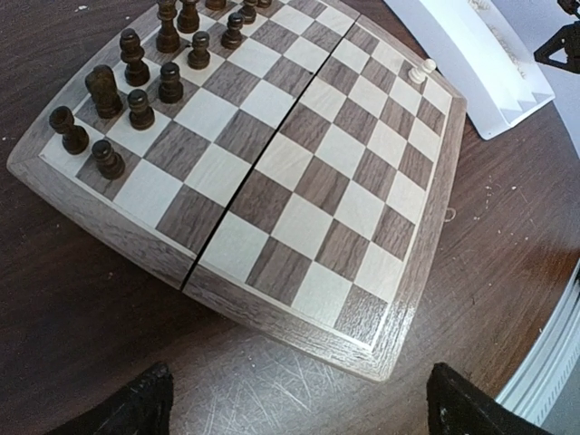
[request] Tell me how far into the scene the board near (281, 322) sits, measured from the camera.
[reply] Looks like 6.5 inches.
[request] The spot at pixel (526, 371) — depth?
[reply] About 10.5 inches from the camera.
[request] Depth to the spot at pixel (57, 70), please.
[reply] That's 6.6 inches.
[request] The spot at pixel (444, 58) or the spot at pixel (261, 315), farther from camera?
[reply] That would be the spot at pixel (444, 58).
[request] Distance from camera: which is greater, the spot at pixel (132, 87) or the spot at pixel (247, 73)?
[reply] Farther: the spot at pixel (247, 73)
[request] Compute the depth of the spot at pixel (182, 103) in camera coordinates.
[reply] The camera is 6.8 inches from the spot at pixel (182, 103).
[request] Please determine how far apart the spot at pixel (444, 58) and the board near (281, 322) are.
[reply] About 12.9 inches.
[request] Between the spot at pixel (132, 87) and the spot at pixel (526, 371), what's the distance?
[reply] Just about 18.6 inches.
